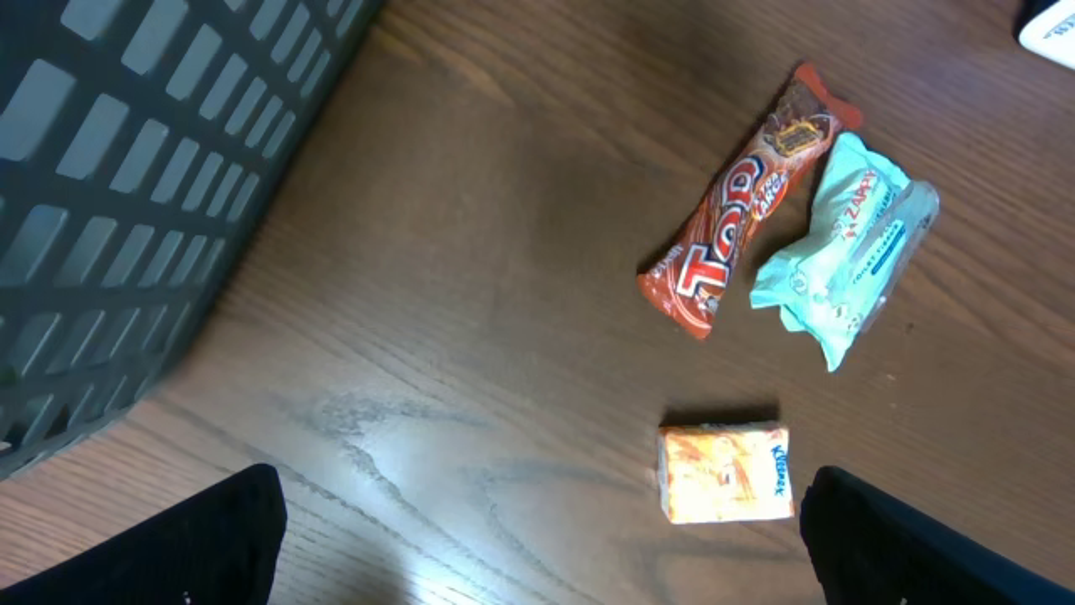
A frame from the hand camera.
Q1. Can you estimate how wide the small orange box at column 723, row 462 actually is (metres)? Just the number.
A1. 0.073

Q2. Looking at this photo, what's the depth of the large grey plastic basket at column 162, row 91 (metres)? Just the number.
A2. 0.176

